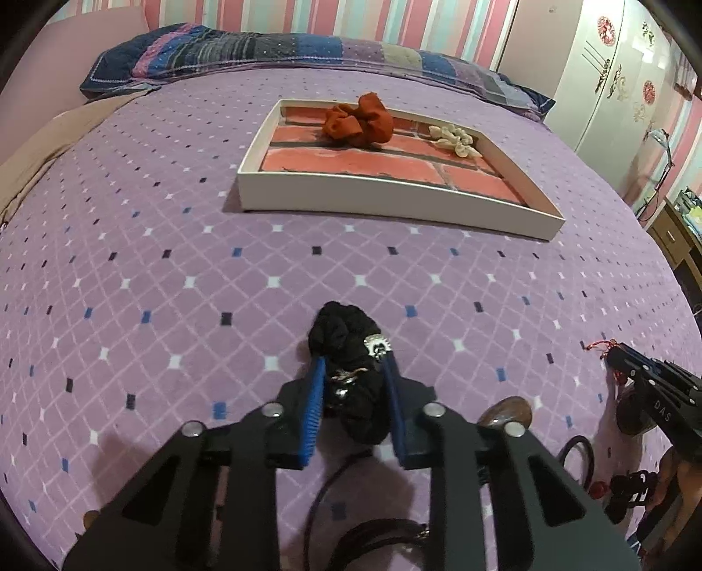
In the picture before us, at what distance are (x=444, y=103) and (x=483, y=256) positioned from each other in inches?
25.63

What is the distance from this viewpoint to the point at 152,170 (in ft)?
0.73

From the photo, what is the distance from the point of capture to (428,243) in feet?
0.67

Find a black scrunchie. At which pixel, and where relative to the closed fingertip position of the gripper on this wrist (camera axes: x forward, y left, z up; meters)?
(340, 334), offset (-0.007, 0.005, 0.014)

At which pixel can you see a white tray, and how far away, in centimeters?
(395, 200), 20.4 centimeters

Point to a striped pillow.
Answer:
(246, 48)

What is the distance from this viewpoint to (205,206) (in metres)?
0.19

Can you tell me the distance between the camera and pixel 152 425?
95mm

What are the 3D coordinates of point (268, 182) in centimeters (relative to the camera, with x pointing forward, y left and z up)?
(18.1, 6.1, 7.7)

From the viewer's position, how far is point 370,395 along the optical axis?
0.10 metres

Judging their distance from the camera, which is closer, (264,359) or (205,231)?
(264,359)

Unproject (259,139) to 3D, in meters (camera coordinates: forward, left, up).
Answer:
(0.224, 0.090, 0.145)

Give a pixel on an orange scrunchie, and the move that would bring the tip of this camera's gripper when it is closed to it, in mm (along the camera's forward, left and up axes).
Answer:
[358,121], offset (147, -8, 232)

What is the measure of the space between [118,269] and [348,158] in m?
0.25

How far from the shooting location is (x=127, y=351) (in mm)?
112

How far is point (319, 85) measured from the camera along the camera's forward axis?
1.701 feet

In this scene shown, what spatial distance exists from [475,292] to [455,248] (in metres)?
0.04

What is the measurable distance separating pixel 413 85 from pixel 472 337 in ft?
3.07

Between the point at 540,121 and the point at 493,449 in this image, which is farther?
the point at 540,121

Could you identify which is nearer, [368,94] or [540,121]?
[368,94]

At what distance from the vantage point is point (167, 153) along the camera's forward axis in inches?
9.90
